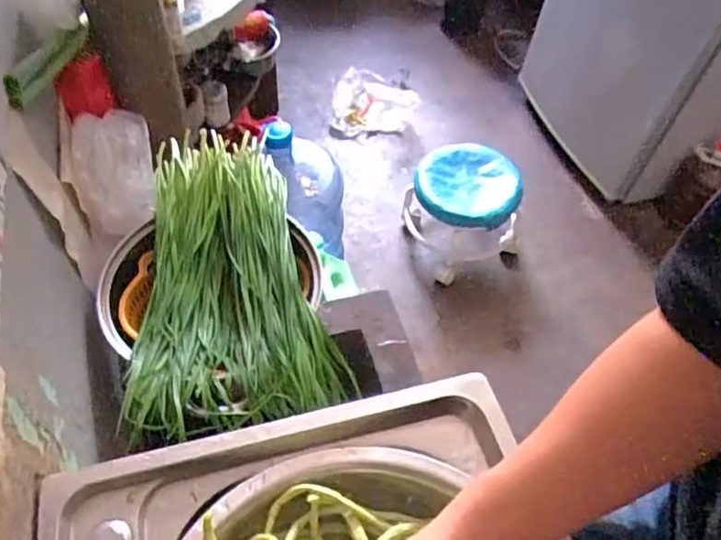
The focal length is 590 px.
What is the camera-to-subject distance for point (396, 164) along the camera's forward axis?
72.75 inches

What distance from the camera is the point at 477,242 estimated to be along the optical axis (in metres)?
1.568

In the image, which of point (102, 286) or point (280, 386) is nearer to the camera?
point (280, 386)

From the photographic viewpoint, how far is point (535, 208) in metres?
1.671

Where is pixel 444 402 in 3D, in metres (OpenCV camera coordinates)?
(0.081, 0.129, 0.576)

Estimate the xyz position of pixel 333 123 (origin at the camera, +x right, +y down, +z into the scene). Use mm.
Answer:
(-88, -484, 1929)

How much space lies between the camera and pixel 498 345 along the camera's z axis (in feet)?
4.789

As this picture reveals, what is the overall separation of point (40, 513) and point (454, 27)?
2.056 metres

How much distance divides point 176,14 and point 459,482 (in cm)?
84.5

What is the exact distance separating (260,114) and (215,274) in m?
0.883

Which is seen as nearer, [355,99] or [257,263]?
[257,263]

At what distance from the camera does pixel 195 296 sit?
0.803m

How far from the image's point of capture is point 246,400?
0.693 m

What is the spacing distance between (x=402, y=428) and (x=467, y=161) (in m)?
1.080

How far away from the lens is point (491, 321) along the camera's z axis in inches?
58.74

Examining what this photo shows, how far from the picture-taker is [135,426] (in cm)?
65.8

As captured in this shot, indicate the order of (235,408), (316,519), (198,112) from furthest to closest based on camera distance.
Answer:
(198,112) → (235,408) → (316,519)

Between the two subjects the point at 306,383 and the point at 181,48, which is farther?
the point at 181,48

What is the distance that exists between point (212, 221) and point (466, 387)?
46.2 centimetres

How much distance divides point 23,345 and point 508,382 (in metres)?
1.115

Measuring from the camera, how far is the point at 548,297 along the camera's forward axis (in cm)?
154.8

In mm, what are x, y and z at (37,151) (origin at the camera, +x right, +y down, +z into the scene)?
(-412, -151, 722)

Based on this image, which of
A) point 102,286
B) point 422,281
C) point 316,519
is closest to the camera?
point 316,519
